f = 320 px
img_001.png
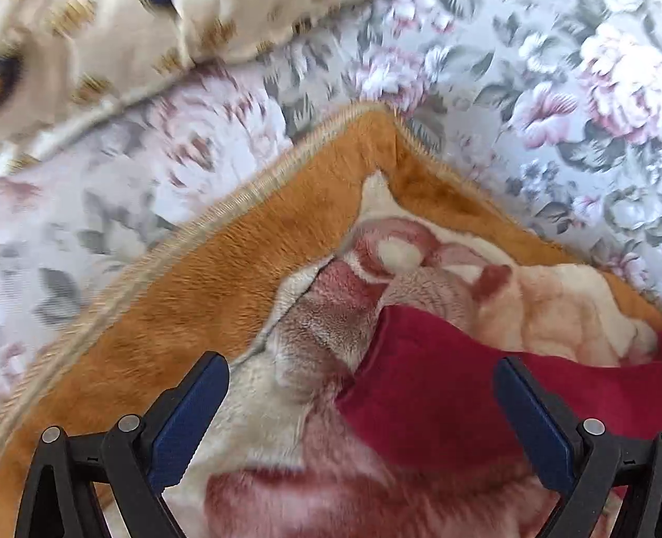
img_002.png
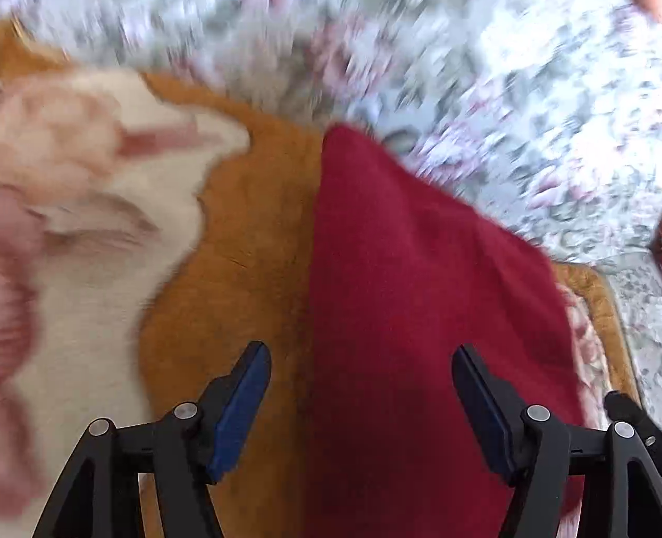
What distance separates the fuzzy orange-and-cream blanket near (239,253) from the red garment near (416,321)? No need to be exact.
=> 11 centimeters
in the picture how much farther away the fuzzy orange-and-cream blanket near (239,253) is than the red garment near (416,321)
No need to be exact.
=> 5 centimeters
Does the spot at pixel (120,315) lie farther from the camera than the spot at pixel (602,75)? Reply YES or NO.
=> NO
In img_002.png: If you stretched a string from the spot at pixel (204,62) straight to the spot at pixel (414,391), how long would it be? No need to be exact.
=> 32 centimeters
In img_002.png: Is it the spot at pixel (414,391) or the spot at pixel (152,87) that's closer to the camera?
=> the spot at pixel (414,391)
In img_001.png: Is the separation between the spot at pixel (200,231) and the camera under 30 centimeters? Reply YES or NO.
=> YES
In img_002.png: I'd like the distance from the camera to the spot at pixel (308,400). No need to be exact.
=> 16 centimeters
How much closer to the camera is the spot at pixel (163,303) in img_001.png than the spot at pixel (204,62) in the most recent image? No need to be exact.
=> 10 centimeters
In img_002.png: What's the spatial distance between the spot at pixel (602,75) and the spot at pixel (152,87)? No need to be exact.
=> 54 centimeters
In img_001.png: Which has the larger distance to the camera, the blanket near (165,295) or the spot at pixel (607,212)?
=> the spot at pixel (607,212)
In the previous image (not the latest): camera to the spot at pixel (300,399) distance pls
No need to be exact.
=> 16 centimeters
